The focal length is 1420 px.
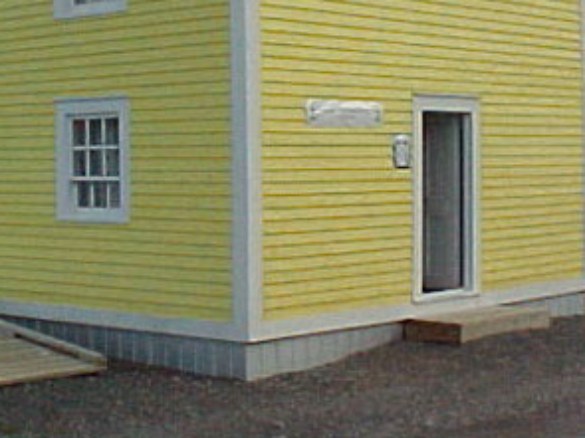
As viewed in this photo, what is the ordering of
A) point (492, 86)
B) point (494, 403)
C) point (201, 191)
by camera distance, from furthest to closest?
point (492, 86) > point (201, 191) > point (494, 403)

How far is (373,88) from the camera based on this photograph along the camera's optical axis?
44.9 ft

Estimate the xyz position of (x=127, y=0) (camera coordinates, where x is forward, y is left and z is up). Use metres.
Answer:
(13.33, 1.55, 2.07)

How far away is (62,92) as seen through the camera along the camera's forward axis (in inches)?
550

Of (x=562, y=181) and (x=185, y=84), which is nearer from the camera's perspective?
(x=185, y=84)

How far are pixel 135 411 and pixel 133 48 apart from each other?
391 cm

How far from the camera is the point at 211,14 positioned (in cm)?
1257

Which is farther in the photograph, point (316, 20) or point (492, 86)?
point (492, 86)

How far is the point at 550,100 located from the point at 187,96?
5.25 meters

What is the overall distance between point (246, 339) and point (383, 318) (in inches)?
79.1

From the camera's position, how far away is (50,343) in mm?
12795

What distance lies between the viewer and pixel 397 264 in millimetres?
14068

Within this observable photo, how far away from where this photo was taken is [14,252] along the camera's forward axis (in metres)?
14.5

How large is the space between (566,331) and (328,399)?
157 inches

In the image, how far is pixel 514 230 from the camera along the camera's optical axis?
1578 cm

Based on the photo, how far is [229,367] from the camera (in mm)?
12531

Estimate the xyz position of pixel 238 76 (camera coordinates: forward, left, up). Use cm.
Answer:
(1233, 46, 124)

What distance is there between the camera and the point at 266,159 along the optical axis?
41.1 ft

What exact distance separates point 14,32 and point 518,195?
18.9 ft

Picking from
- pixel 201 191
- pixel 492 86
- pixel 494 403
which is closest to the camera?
pixel 494 403

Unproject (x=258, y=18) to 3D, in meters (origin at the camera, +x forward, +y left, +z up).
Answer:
(12.42, 0.29, 1.75)

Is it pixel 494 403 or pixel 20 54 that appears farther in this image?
pixel 20 54

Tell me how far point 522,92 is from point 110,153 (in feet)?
16.0
